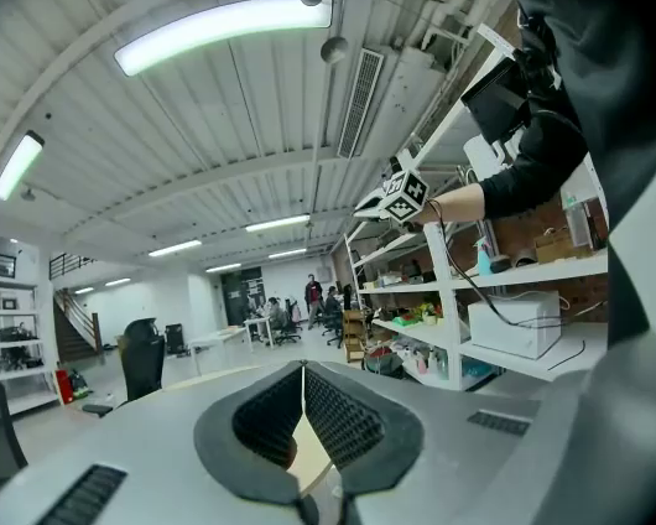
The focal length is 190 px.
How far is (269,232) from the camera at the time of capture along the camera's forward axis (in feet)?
14.887

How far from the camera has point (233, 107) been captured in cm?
134.9

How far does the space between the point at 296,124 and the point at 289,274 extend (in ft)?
13.392

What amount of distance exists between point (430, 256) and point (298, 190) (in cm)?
234.8

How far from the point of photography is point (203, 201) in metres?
2.604

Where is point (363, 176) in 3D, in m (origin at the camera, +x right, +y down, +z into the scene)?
(0.661, -1.556, 3.249)

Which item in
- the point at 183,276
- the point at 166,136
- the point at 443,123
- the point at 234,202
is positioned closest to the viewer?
the point at 443,123

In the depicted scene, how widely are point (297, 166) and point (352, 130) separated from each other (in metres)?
0.825

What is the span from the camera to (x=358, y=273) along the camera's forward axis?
326.9cm

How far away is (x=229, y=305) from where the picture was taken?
4.803m

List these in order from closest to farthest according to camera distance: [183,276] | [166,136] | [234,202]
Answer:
[166,136] → [234,202] → [183,276]

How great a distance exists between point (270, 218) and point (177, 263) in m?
3.242

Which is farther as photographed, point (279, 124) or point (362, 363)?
point (362, 363)

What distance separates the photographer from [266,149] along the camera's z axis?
2.076m

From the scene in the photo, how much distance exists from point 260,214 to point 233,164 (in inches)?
64.23

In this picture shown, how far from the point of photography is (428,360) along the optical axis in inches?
60.84

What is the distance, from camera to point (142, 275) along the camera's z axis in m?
4.023

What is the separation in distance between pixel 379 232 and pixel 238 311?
4264mm

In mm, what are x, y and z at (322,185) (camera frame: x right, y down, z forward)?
(-81, -1402, 3260)

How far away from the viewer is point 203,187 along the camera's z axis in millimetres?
2022

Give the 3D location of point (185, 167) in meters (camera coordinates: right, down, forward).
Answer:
(-1.770, -1.235, 1.819)

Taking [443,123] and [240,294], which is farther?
[240,294]

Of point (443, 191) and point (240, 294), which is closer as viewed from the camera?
point (443, 191)
